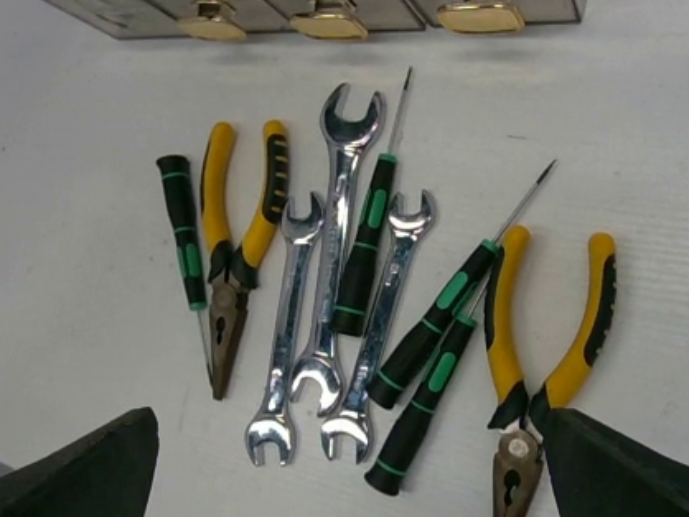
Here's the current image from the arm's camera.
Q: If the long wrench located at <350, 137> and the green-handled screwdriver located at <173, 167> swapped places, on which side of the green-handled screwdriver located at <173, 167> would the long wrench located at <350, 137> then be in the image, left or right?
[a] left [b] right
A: [a] left
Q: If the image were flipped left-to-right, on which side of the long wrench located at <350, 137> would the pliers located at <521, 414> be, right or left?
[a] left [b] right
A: [a] left
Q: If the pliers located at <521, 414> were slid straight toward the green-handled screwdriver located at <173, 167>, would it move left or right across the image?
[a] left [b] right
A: [a] left
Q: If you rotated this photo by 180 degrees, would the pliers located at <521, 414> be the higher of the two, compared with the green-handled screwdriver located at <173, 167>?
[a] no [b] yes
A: [b] yes
